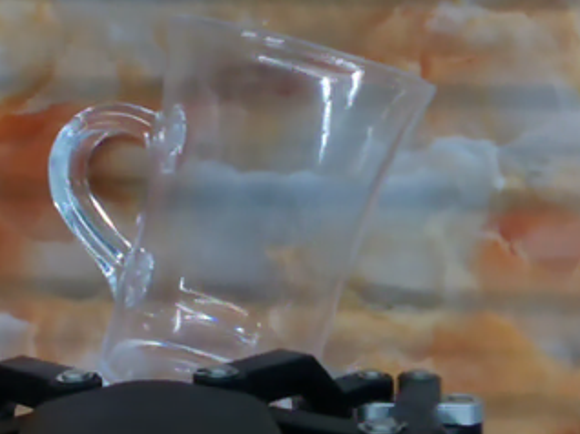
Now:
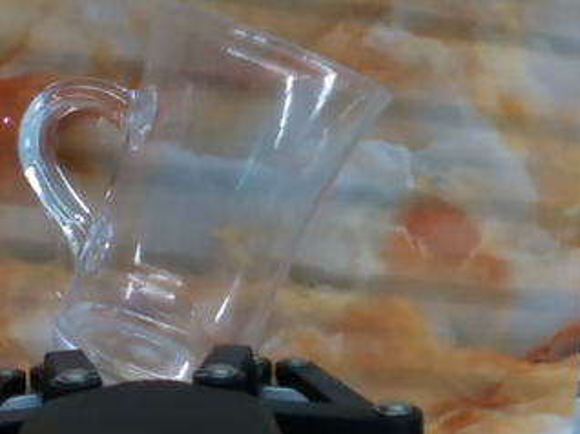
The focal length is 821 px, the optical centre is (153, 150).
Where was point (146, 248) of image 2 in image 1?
[192, 276]
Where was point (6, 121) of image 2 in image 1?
[36, 155]
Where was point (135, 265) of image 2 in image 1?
[182, 294]
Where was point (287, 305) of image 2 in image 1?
[361, 330]
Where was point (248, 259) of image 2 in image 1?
[306, 279]
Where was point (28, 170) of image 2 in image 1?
[60, 204]
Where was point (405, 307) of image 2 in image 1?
[506, 324]
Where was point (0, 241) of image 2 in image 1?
[42, 279]
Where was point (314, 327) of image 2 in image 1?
[395, 352]
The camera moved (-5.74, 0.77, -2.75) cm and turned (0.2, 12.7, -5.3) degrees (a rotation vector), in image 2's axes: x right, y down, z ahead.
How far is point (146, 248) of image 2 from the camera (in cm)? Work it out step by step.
Same point in image 1: (192, 276)
Lens distortion: small
Without the rotation = (192, 276) rotated by (-0.2, -12.7, 5.3) degrees = (-4, 276)
Shift in x = -4 - 146 = -150 px
Pixels from centre = -4 - 153 = -157 px
Depth = (focal length · move right - pixels from centre · move ahead) / shift = (821 · (-5.74) - (-157) · (-2.75)) / (-150) = (-4712.54 - 431.75) / (-150) = -5144.29 / (-150) = 34.3 cm
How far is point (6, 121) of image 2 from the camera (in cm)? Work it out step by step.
Same point in image 1: (36, 155)
Lens distortion: small
Without the rotation = (36, 155) rotated by (-0.2, -12.7, 5.3) degrees = (-159, 138)
Shift in x = -159 - 6 = -165 px
Pixels from centre = -159 - 153 = -312 px
Depth = (focal length · move right - pixels from centre · move ahead) / shift = (821 · (-5.74) - (-312) · (-2.75)) / (-165) = (-4712.54 - 858) / (-165) = -5570.54 / (-165) = 33.8 cm
